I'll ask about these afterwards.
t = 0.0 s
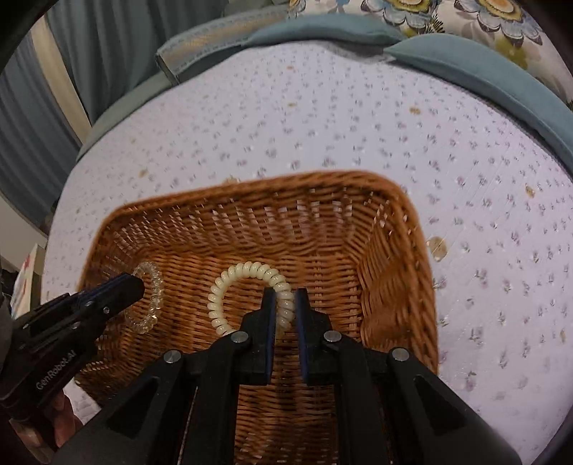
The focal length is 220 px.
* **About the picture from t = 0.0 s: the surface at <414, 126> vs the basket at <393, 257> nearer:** the basket at <393, 257>
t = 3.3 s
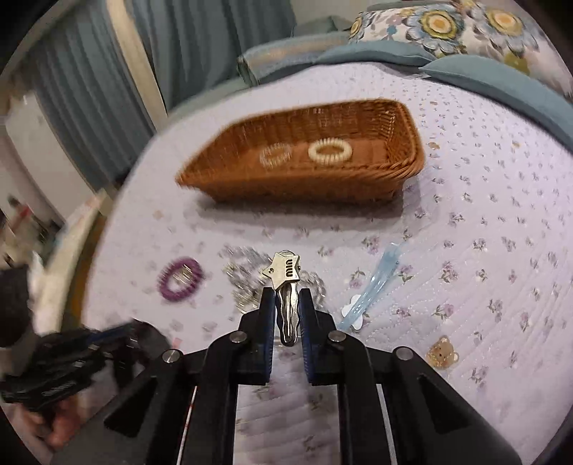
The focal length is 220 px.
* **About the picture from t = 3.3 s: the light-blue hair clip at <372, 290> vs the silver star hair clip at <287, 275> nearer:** the silver star hair clip
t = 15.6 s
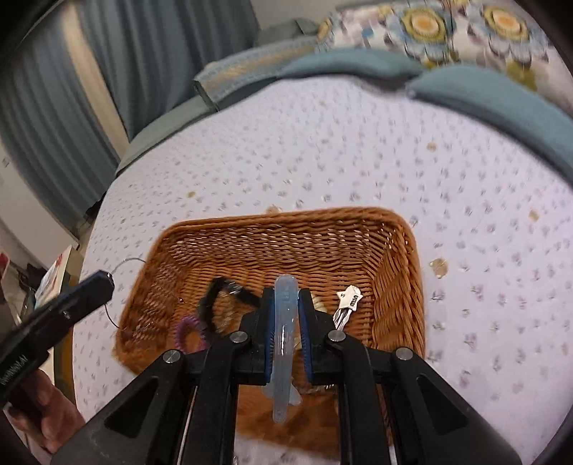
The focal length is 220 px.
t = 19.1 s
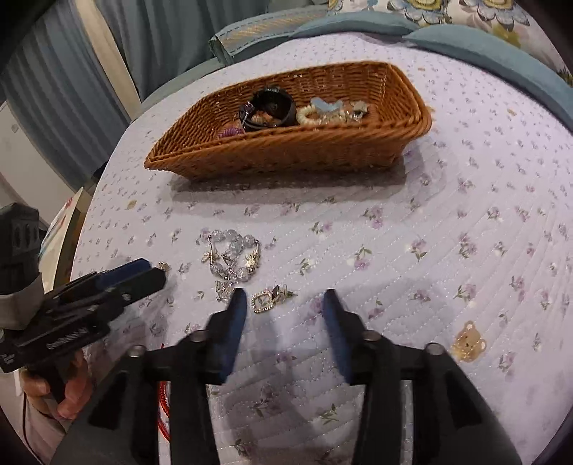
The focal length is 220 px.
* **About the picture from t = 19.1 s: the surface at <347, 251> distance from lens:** 14.3 cm
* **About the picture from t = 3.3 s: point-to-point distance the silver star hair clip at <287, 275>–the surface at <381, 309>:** 7.4 cm
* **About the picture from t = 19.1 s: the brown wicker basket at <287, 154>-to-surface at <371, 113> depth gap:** 4.9 cm
